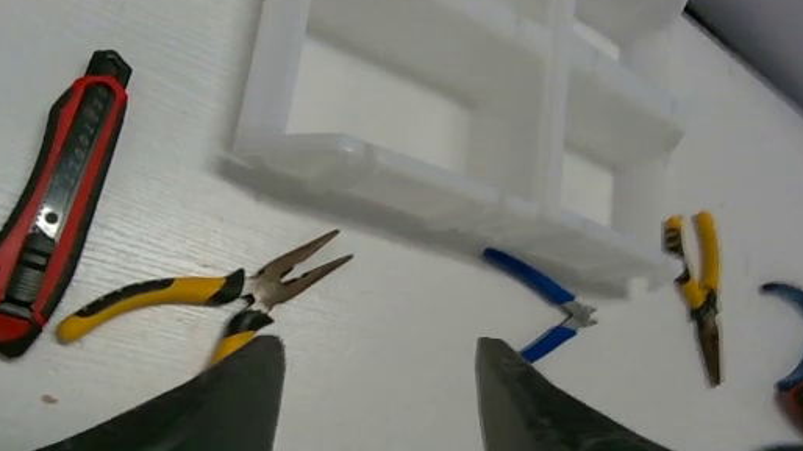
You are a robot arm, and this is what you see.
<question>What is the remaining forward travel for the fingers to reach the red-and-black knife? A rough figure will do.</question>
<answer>around 13 cm</answer>
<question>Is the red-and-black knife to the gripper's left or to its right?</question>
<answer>left</answer>
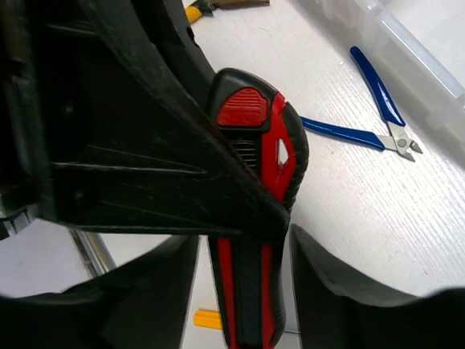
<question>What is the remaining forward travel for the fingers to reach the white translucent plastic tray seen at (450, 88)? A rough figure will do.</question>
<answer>around 12 cm</answer>
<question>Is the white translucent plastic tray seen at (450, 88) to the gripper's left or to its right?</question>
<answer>right</answer>
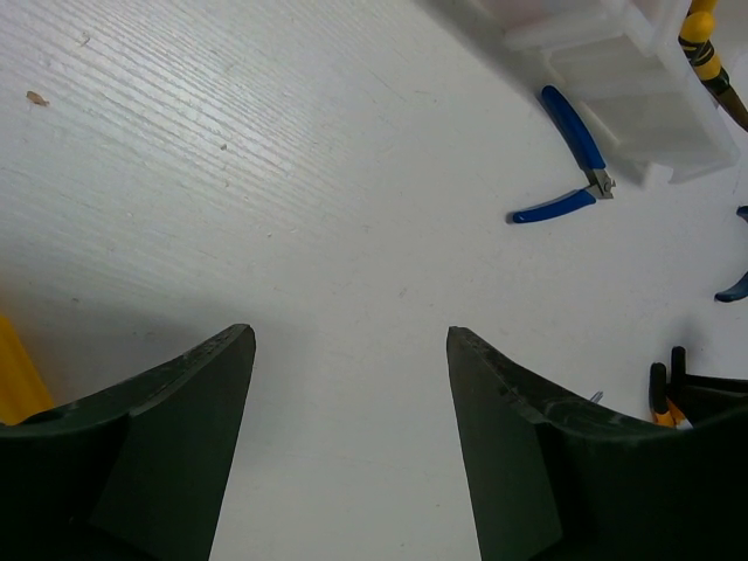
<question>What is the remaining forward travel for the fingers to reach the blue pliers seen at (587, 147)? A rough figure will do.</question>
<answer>around 21 cm</answer>
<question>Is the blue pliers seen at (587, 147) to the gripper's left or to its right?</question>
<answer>right</answer>
